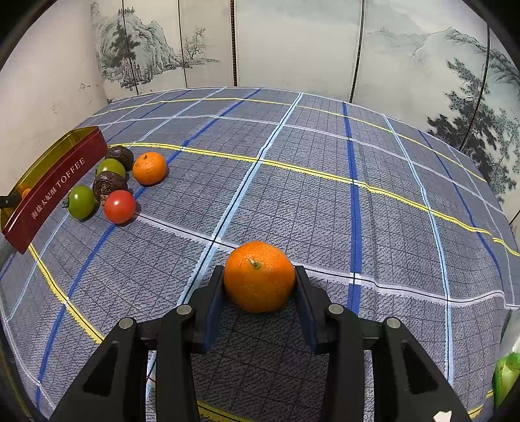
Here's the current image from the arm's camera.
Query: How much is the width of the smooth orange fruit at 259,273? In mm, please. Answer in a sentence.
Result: The width of the smooth orange fruit at 259,273 is 39 mm.
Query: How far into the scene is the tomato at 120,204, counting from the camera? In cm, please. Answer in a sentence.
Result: Along the camera's viewing axis, the tomato at 120,204 is 14.1 cm out.
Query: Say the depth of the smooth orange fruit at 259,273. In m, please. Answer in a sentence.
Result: Relative to the camera, the smooth orange fruit at 259,273 sits at a depth of 0.098 m.
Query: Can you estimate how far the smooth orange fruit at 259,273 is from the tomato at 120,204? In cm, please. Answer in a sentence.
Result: The real-world distance between the tomato at 120,204 and the smooth orange fruit at 259,273 is approximately 13.2 cm.
